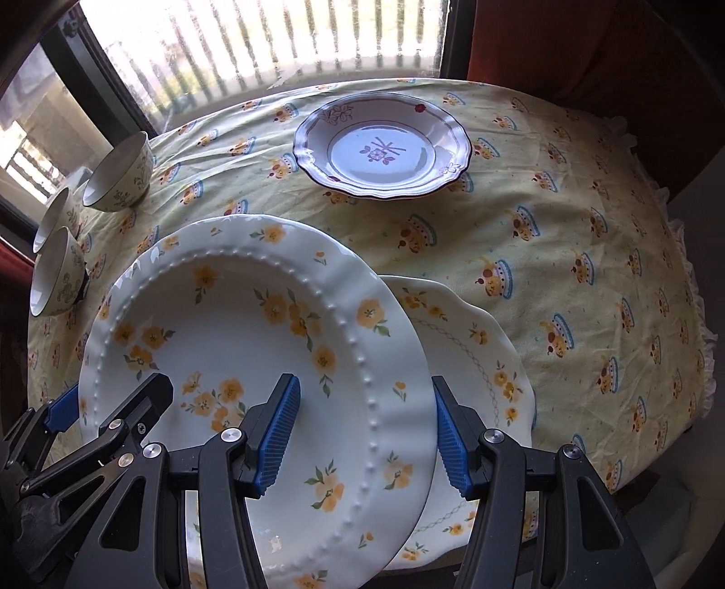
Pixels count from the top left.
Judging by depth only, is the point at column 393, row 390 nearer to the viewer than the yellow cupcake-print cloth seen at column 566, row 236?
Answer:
yes
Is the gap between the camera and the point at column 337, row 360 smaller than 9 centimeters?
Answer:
no
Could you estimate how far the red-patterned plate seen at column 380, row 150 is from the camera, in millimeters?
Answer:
262
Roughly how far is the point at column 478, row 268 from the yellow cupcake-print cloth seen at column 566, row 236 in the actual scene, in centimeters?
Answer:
12.6
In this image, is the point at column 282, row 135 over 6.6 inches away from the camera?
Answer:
yes
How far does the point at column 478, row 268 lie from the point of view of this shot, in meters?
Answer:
0.223
